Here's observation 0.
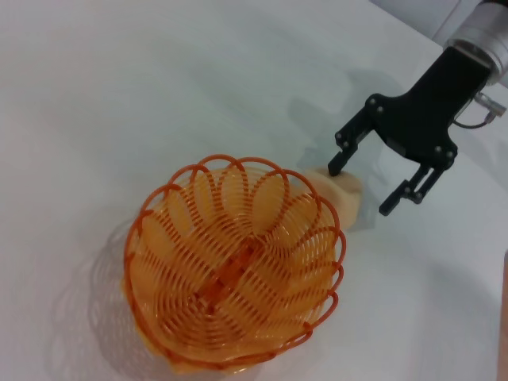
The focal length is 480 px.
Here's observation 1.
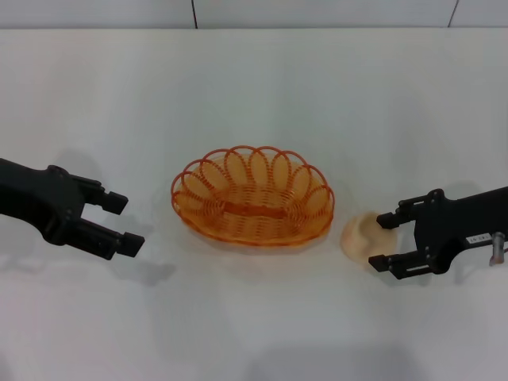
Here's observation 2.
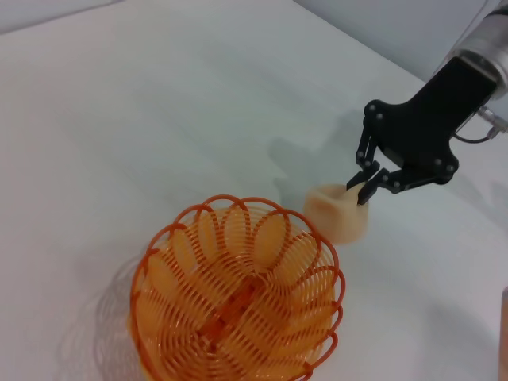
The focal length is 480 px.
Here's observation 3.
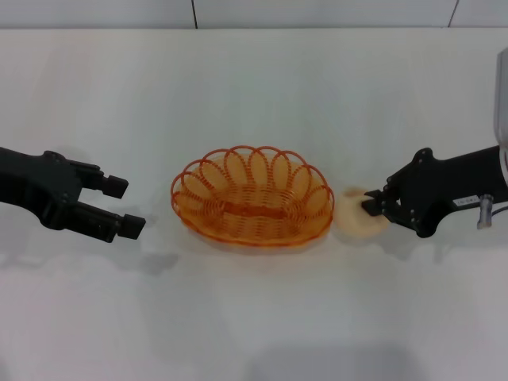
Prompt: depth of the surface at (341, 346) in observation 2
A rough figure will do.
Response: 15 inches

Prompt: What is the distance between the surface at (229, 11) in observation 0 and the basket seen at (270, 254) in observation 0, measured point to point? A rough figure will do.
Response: 15 inches

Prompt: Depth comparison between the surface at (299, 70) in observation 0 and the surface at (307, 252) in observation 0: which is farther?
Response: The surface at (299, 70) in observation 0

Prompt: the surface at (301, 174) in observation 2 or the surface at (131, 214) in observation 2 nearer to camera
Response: The surface at (131, 214) in observation 2

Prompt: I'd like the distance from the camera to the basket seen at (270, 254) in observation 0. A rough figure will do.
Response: 14 inches

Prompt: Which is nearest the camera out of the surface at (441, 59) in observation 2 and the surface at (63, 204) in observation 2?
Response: The surface at (63, 204) in observation 2

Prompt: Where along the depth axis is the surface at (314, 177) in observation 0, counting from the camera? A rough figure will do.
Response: 16 inches

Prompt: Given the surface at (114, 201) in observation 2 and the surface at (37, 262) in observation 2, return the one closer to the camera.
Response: The surface at (37, 262) in observation 2

